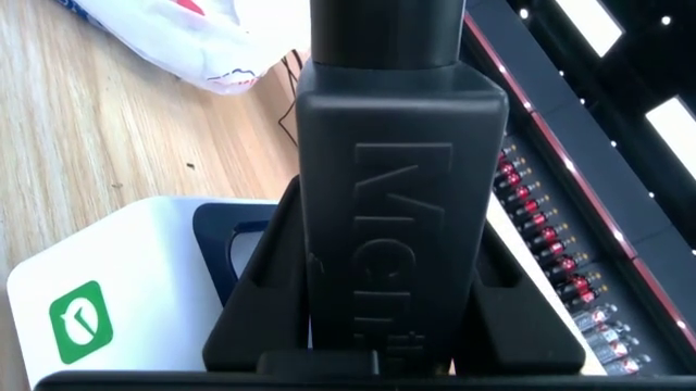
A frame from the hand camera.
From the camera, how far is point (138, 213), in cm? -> Roughly 10.1 centimetres from the viewpoint.
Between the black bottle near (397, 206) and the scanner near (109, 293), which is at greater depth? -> Farther: the scanner
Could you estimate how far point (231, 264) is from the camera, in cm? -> About 11.4 centimetres.
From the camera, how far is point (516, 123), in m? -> Approximately 2.164 metres.
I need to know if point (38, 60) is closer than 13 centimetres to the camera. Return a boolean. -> False
